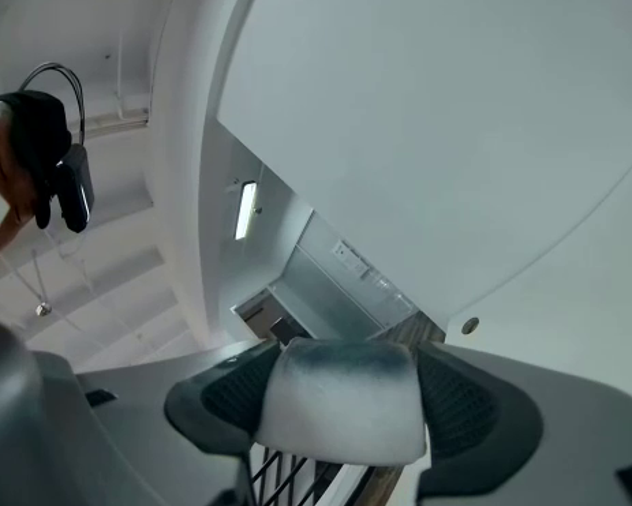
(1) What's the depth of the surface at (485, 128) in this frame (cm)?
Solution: 31.4 centimeters.
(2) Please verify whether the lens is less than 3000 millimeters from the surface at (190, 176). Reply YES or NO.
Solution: YES.
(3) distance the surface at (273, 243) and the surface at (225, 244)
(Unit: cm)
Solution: 95.0 centimeters.
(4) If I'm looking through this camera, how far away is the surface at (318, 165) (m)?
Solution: 0.642 meters.
